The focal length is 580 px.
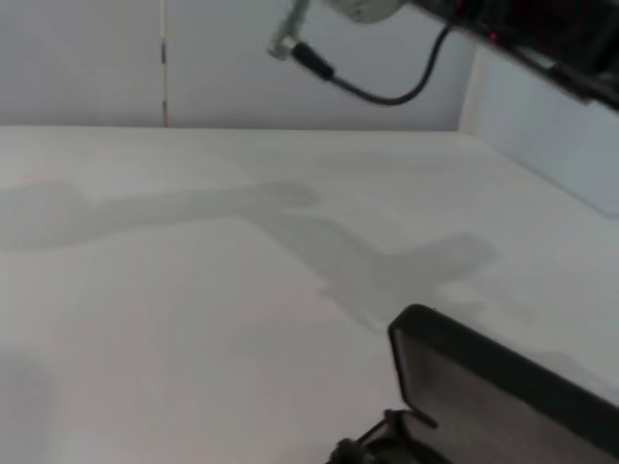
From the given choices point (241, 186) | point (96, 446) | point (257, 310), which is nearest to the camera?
point (96, 446)

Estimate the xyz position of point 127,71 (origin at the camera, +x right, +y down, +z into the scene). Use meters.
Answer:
(-0.192, -0.166, 0.602)

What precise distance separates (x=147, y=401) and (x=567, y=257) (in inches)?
13.88

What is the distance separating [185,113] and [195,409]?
1.369ft

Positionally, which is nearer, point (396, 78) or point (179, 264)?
point (179, 264)

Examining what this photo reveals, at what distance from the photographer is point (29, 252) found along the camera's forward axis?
0.392m

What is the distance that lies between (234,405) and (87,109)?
1.399 ft

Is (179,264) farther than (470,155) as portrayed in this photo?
No

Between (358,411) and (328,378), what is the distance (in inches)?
1.04

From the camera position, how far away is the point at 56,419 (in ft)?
0.910

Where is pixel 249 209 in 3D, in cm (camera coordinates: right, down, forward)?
(-5.6, -2.0, 48.5)

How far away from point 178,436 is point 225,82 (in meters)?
0.443

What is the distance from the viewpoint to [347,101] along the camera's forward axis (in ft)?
2.254

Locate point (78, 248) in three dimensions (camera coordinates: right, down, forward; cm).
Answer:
(-16.2, 1.1, 40.4)

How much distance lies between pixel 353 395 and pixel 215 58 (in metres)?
0.428

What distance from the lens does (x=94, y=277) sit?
377mm

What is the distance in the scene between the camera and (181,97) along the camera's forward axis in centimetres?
62.9

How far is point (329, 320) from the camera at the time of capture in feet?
1.206

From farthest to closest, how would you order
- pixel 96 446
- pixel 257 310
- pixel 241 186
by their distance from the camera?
pixel 241 186 → pixel 257 310 → pixel 96 446

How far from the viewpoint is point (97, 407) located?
0.286m

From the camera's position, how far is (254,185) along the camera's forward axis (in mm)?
529

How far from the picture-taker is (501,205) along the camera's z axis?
1.838ft

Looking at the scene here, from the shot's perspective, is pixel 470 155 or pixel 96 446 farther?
pixel 470 155
